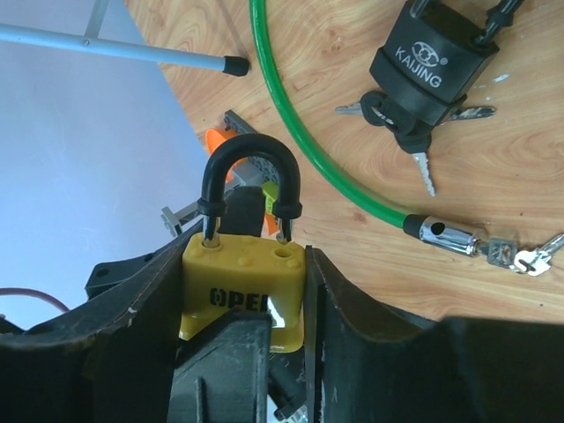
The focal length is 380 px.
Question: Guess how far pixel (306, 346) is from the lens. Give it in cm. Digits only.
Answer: 12.1

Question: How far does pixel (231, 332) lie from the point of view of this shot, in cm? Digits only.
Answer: 11.6

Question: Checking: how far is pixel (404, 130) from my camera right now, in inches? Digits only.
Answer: 10.0

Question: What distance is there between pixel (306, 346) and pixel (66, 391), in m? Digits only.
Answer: 0.078

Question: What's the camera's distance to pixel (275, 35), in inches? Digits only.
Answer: 13.3

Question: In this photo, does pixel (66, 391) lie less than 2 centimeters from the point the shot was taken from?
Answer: no

